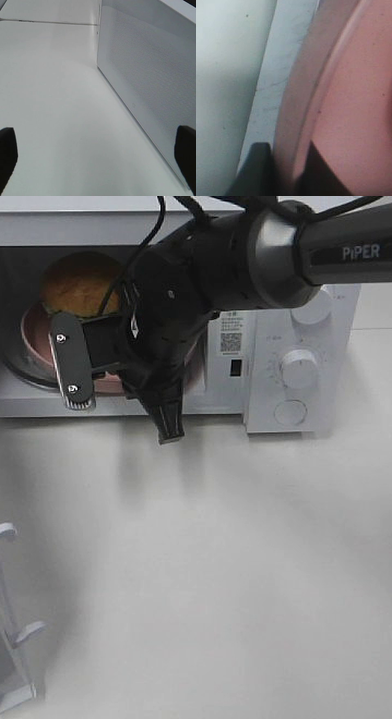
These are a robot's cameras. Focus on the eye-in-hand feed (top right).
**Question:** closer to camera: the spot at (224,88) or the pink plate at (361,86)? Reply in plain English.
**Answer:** Going with the pink plate at (361,86).

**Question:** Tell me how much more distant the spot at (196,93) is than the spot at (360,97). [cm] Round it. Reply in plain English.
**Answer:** That's about 5 centimeters.

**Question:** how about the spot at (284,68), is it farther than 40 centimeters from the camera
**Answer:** No.

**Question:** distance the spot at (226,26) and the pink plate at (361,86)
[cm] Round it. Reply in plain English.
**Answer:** Best guess: 9 centimeters.

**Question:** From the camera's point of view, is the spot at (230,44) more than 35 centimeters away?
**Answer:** No.

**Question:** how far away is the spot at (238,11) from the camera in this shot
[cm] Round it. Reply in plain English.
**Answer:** The camera is 19 centimeters from the spot at (238,11).

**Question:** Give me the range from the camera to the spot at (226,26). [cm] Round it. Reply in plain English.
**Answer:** Around 18 centimeters.

